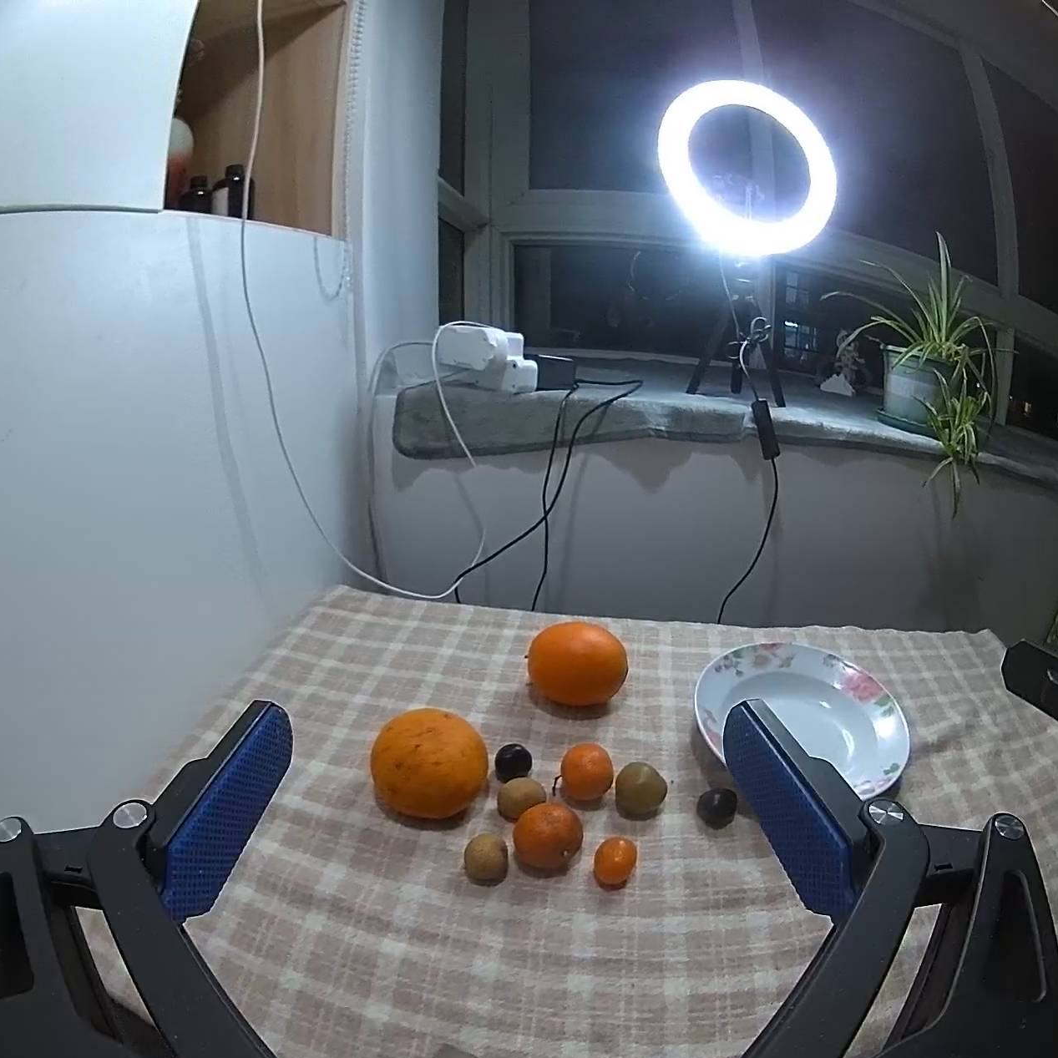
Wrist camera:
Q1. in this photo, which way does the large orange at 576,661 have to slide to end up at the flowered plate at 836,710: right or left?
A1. right

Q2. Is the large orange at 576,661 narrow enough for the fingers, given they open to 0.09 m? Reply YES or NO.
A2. YES

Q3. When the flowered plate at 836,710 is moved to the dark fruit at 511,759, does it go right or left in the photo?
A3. left

